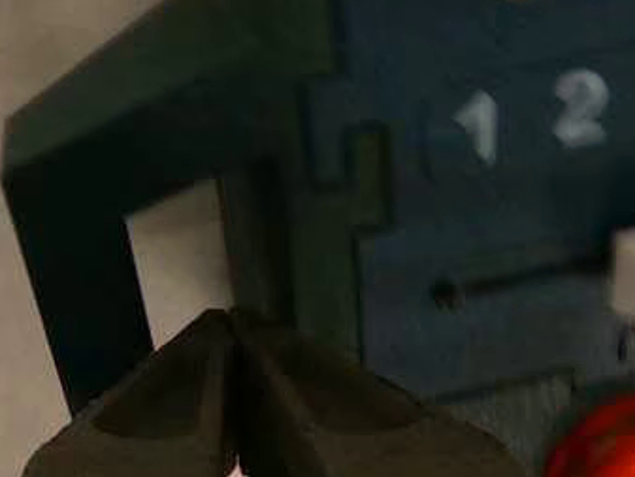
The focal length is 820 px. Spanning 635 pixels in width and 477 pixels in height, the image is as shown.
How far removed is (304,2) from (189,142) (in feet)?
0.075

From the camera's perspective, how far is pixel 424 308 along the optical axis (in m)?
0.131

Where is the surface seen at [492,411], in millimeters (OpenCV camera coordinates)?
(29, 29, 148)

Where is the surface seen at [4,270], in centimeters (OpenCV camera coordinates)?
(-7.7, 0.8, 19.2)

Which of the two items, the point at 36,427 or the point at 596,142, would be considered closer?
the point at 596,142

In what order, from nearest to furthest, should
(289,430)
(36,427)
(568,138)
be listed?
(289,430) → (568,138) → (36,427)

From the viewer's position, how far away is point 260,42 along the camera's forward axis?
10.2 centimetres

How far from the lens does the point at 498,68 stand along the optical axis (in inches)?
4.46

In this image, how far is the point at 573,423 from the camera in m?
0.155

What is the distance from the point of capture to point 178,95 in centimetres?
10.2

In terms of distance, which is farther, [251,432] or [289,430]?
[251,432]

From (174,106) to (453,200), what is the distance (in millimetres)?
44

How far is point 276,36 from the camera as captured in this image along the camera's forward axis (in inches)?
4.00

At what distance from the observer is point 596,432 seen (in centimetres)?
15.4

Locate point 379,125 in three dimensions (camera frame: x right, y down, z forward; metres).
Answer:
(0.008, -0.015, 0.112)

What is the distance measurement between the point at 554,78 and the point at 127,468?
7.7cm

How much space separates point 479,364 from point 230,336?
43 millimetres

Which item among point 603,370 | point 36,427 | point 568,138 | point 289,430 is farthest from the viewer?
point 36,427

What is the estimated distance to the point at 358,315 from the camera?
12.8 centimetres

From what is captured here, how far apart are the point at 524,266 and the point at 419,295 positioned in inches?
0.67

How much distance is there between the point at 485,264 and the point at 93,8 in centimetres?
9.7

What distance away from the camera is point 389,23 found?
0.105 meters
